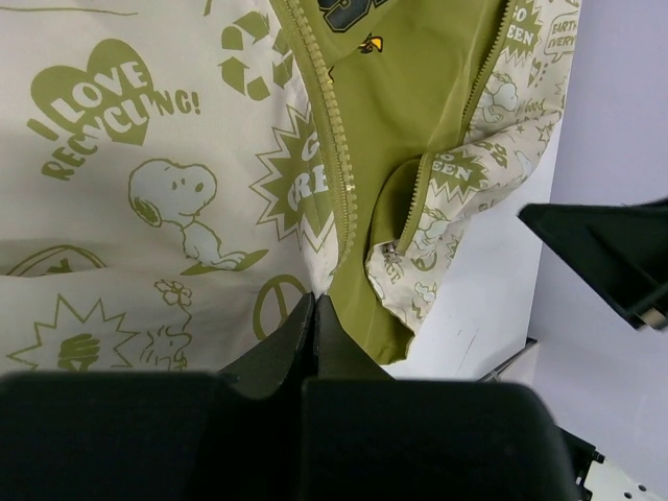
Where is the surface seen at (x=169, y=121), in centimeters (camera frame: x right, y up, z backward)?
(-6.2, 5.0, -15.4)

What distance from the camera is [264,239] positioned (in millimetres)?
170

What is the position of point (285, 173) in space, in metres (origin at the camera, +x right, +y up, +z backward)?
(-0.019, 0.033, -0.170)

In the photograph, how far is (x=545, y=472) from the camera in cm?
2.9

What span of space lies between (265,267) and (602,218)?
0.647 feet

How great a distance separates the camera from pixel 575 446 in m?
0.452

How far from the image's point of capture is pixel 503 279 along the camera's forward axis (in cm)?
57.6

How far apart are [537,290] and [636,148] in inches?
10.58

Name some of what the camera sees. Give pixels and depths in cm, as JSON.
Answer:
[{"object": "slider", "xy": [390, 251], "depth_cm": 33.7}]

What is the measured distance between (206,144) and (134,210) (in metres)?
0.038

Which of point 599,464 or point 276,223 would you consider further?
point 599,464

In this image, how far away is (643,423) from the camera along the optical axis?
0.643 metres

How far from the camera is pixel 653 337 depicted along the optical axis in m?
0.617

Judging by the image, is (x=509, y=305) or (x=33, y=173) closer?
(x=33, y=173)

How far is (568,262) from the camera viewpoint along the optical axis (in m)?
0.243

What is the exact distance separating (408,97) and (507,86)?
104 mm

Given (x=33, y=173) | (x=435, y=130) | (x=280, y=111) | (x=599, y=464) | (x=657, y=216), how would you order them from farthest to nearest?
(x=599, y=464) > (x=435, y=130) > (x=657, y=216) > (x=280, y=111) > (x=33, y=173)

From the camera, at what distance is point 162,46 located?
0.477 ft
